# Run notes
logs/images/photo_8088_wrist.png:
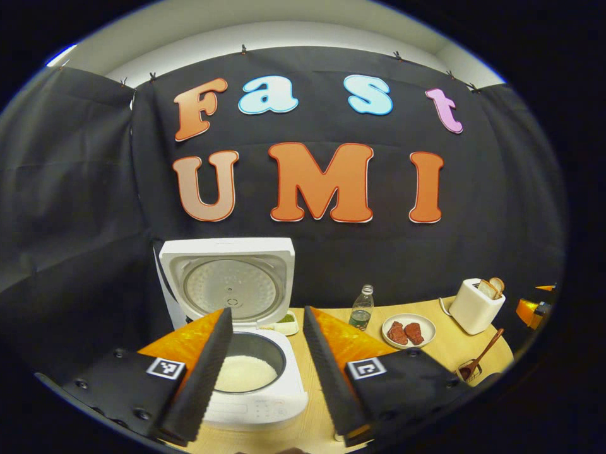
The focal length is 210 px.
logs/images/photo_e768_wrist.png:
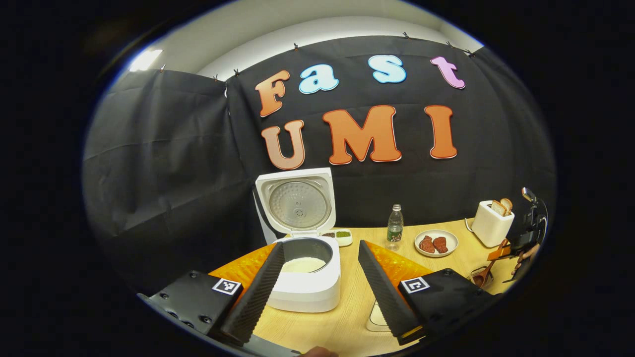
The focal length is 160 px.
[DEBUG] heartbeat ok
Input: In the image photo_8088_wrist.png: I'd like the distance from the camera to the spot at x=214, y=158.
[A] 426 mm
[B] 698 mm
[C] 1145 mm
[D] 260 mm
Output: [B]
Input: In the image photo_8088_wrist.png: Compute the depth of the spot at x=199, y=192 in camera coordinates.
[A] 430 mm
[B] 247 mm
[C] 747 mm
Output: [C]
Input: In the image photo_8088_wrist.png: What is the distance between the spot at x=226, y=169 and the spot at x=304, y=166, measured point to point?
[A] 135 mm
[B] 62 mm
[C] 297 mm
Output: [C]
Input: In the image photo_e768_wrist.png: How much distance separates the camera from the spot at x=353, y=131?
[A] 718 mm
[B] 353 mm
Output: [A]
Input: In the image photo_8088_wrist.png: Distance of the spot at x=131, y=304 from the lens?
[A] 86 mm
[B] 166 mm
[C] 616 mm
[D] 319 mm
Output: [C]
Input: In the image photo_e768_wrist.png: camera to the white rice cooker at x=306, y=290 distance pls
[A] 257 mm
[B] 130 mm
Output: [A]
